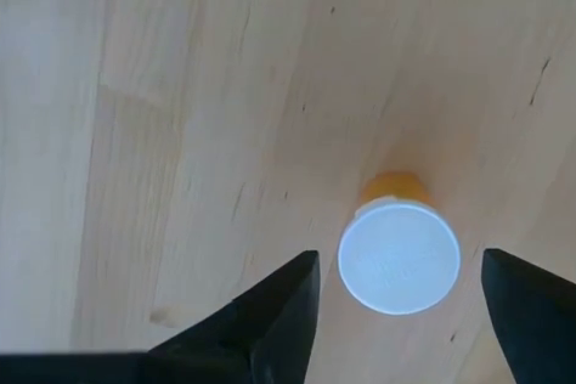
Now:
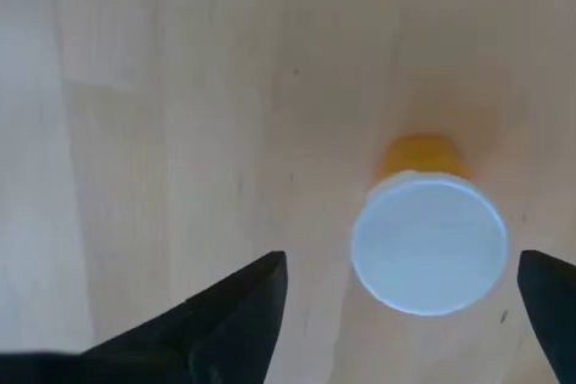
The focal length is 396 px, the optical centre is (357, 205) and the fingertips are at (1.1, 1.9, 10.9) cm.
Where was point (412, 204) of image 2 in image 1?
[391, 222]
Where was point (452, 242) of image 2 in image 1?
[419, 255]
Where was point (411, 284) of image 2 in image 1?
[385, 287]
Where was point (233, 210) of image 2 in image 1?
[232, 218]
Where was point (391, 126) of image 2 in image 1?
[376, 161]
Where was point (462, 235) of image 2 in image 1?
[427, 250]
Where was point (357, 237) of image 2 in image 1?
[344, 246]
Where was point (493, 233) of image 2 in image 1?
[450, 253]
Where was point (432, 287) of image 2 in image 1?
[400, 291]
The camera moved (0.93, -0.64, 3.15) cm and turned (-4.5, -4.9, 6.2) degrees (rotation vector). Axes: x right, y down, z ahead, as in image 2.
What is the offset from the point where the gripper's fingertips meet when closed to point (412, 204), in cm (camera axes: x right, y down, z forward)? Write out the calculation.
In image 1: (391, 222)
Lens distortion: small
Without the rotation = (391, 222) rotated by (4.5, 4.9, -6.2) degrees = (425, 185)
Disparity in y = 185 - 204 = -19 px
Pixels from centre = 185 - 205 = -20 px
Depth = (focal length × move down - pixels from centre × move ahead) / disparity = (396 × (-0.64) - (-20) × 3.15) / (-19) = (-253.44 - (-63)) / (-19) = -190.44 / (-19) = 10.0 cm
Right of the camera = (x - centre x) × depth / focal length = (412 - 357) × 10.0 / 396 = 1.4 cm
Down from the camera = (y - centre y) × depth / focal length = (204 - 205) × 10.0 / 396 = 0.0 cm
From the fingertips = (right, down, depth) - fingertips = (1.4, 0.0, 10.0) - (1.1, 1.9, 10.9) = (0.3, -1.9, -0.9) cm
Would the fingertips close on that exact spot? no
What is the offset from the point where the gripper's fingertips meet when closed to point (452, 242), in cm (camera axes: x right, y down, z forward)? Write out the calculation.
In image 1: (419, 255)
Lens distortion: small
Without the rotation = (419, 255) rotated by (4.5, 4.9, -6.2) degrees = (457, 215)
Disparity in y = 215 - 242 = -27 px
Pixels from centre = 215 - 205 = 10 px
Depth = (focal length × move down - pixels from centre × move ahead) / disparity = (396 × (-0.64) - 10 × 3.15) / (-27) = (-253.44 - 31.5) / (-27) = -284.94 / (-27) = 10.6 cm
Right of the camera = (x - centre x) × depth / focal length = (452 - 357) × 10.6 / 396 = 2.5 cm
Down from the camera = (y - centre y) × depth / focal length = (242 - 205) × 10.6 / 396 = 1.0 cm
From the fingertips = (right, down, depth) - fingertips = (2.5, 1.0, 10.6) - (1.1, 1.9, 10.9) = (1.4, -0.9, -0.3) cm
Would the fingertips close on that exact spot? yes
